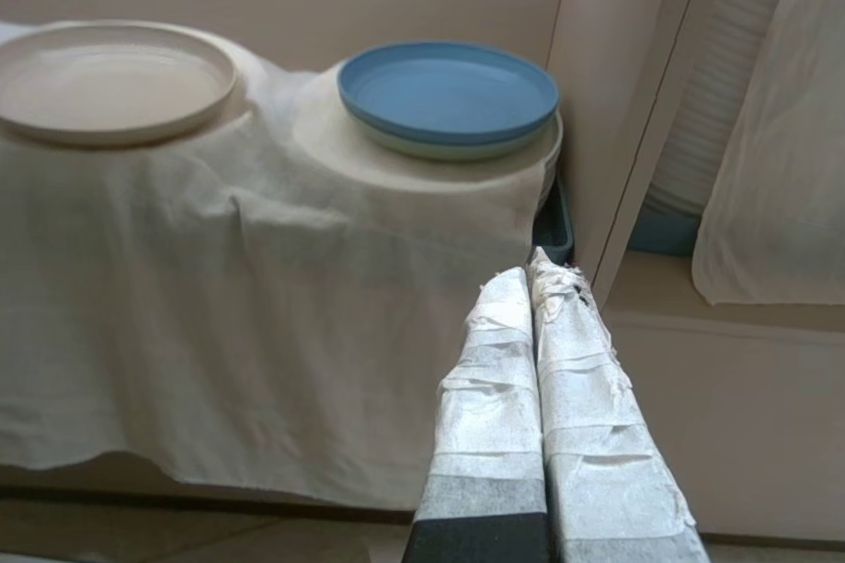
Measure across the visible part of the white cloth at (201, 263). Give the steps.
Actual span ~ 31.7 cm
Endpoints: (176, 478), (217, 126)
Span in the image = sqrt((217 - 176)**2 + (478 - 126)**2) = 354 px
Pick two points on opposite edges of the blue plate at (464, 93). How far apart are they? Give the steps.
Actual span ~ 19.1 cm
Endpoints: (339, 88), (558, 98)
Span in the image = sqrt((558 - 339)**2 + (98 - 88)**2) = 219 px
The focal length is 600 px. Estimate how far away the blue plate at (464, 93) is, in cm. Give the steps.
Distance = focal length * actual span / span in the image = 600 * 19.1 / 219 = 52.3 cm
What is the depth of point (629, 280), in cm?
51.8
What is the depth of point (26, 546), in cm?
69.8
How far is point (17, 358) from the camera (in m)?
0.459
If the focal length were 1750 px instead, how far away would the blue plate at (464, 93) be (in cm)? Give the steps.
Distance = focal length * actual span / span in the image = 1750 * 19.1 / 219 = 152.6 cm
